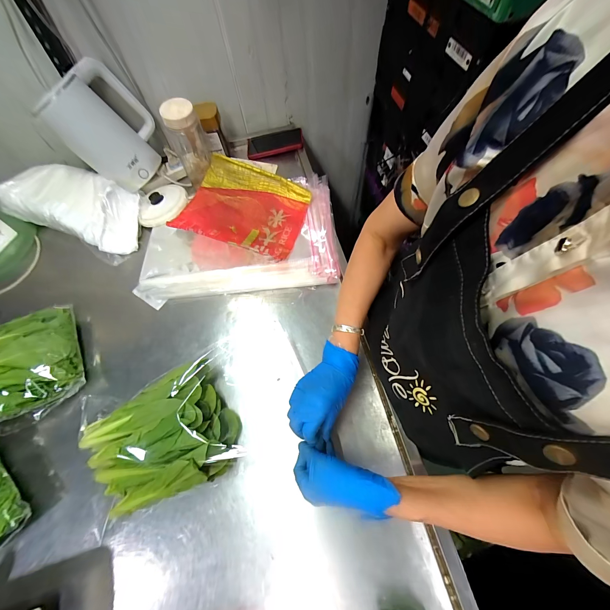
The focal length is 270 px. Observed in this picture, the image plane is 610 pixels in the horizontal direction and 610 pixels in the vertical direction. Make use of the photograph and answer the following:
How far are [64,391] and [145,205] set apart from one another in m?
0.474

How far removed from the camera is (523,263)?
0.614ft

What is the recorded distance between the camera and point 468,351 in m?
0.218

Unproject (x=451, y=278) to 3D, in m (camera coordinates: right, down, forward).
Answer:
(0.128, -0.023, 0.237)

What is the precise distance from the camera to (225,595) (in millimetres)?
390

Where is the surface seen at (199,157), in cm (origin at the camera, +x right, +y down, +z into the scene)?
(-30.5, -42.7, 78.5)

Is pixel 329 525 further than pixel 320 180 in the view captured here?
No

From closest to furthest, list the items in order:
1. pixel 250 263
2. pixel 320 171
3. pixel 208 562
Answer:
pixel 208 562, pixel 250 263, pixel 320 171

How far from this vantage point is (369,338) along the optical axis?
0.482 m

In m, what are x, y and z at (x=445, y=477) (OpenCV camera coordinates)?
(0.174, 0.215, 0.337)

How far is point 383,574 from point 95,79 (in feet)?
3.772

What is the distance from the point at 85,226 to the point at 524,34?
0.811m

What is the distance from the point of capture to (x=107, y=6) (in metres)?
0.577

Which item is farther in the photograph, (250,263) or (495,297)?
(250,263)

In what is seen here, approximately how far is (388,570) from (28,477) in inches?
25.47

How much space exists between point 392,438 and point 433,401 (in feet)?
0.591

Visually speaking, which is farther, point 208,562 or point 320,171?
point 320,171

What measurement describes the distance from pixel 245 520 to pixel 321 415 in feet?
0.737

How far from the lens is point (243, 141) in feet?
2.862

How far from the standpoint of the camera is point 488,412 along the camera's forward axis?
0.711 feet

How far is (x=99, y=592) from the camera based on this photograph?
1.360 feet

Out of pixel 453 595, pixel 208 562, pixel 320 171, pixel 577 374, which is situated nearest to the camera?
pixel 577 374

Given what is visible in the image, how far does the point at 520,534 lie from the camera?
0.284 m
